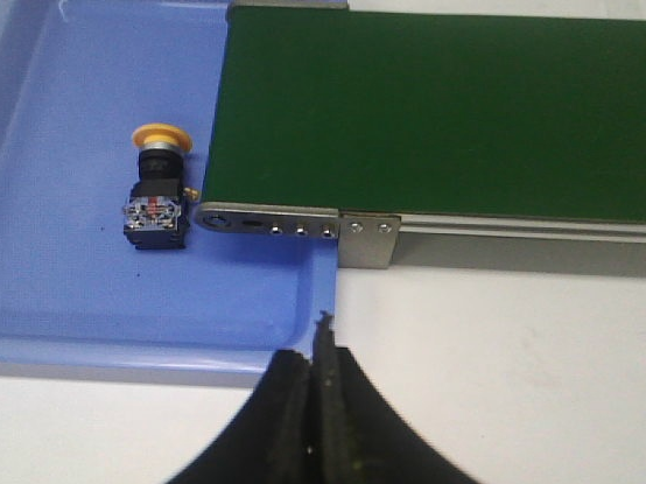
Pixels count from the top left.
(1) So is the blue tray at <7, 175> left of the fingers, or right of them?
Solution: Left.
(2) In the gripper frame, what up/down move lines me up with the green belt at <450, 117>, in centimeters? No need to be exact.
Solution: Up by 3 centimeters.
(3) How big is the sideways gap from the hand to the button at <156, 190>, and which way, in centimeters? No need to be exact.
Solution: Left by 9 centimeters.
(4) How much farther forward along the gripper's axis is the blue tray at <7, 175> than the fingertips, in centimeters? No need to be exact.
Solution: 30 centimeters.
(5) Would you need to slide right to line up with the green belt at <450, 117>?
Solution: Yes.
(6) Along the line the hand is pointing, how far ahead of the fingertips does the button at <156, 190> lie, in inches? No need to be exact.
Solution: 10 inches.
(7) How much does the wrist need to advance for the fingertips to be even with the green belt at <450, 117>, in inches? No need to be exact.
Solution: 9 inches.
